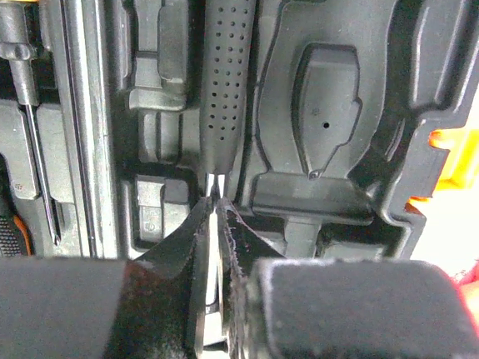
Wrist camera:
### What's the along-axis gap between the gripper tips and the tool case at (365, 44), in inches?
It's 1.7 inches.

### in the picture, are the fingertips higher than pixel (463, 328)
Yes.

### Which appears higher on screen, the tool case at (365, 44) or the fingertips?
The tool case at (365, 44) is higher in the photo.

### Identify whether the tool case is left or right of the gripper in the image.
right

